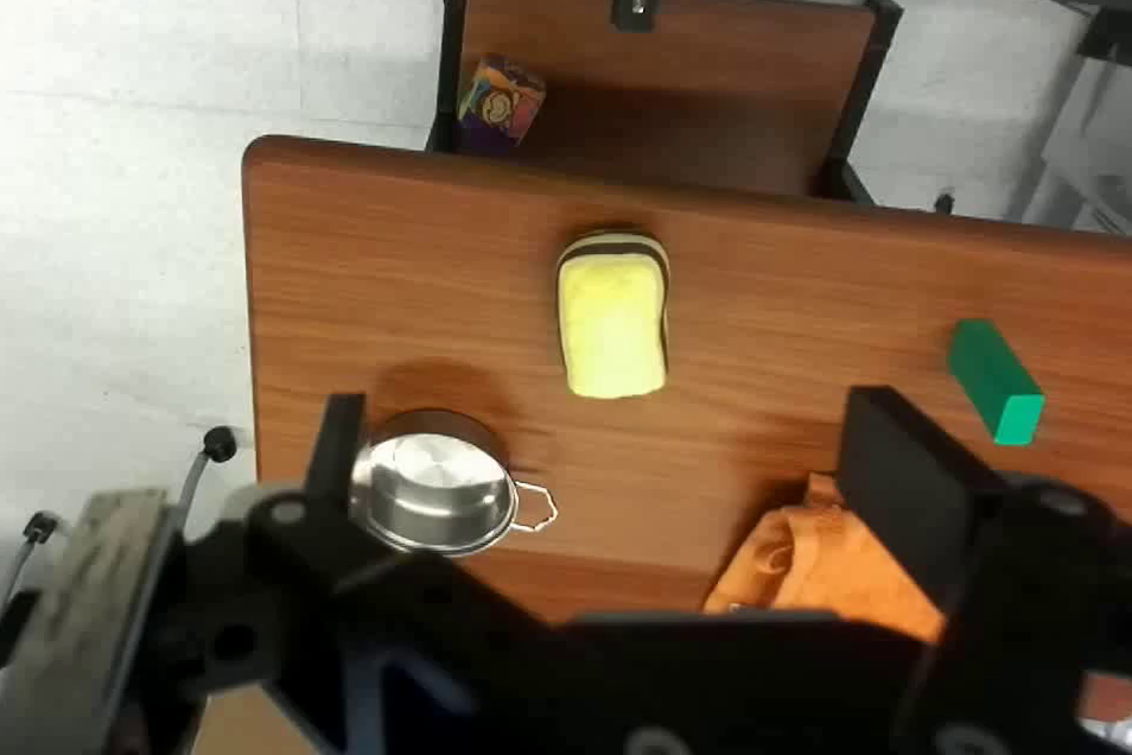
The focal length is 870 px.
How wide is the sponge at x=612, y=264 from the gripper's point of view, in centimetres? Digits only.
5.0
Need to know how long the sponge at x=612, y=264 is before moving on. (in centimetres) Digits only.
8.1
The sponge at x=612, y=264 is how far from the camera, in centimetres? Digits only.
40.2
